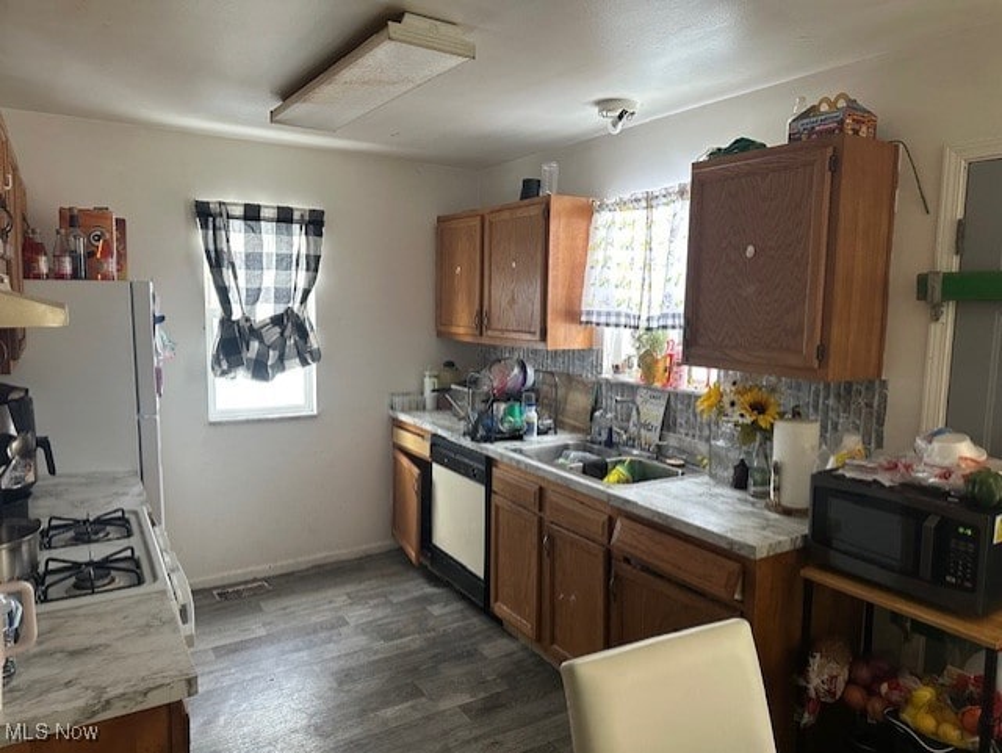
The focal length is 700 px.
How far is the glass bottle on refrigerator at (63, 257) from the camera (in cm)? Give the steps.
Edges: (62, 229), (62, 279)
Real size ~ 19.6 cm
Apparent size = 279 - 229 = 50 px
Distance = focal length * real size / apparent size = 700 * 19.6 / 50 = 274.4 cm
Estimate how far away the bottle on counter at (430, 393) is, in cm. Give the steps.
Edges: (430, 370), (430, 411)
Real size ~ 24.4 cm
Apparent size = 411 - 370 = 41 px
Distance = focal length * real size / apparent size = 700 * 24.4 / 41 = 416.6 cm
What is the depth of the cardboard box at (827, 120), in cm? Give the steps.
Edges: (787, 123), (877, 118)
Real size ~ 27.5 cm
Apparent size = sqrt((877 - 787)**2 + (123 - 118)**2) = 90 px
Distance = focal length * real size / apparent size = 700 * 27.5 / 90 = 213.9 cm
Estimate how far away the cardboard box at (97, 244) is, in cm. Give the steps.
Edges: (94, 206), (94, 280)
Real size ~ 29.8 cm
Apparent size = 280 - 206 = 74 px
Distance = focal length * real size / apparent size = 700 * 29.8 / 74 = 281.9 cm
